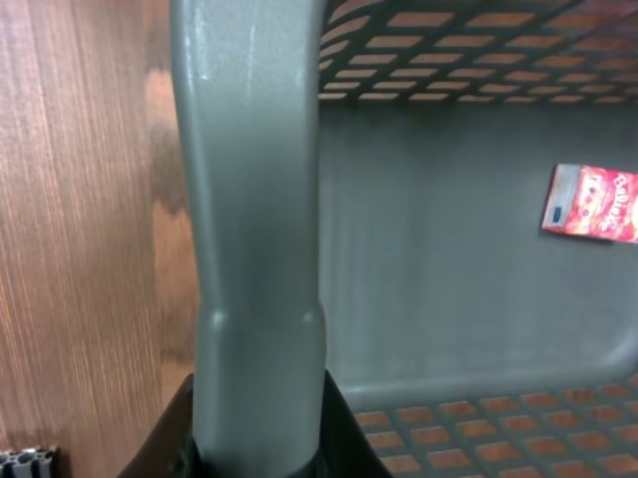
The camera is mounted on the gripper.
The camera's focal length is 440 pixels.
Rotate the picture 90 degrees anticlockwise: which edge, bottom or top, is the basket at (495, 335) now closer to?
top
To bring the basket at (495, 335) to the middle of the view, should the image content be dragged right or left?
left
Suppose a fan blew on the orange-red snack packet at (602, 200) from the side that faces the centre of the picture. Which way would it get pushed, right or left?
right
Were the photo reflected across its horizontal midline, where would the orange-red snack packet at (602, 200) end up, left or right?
right
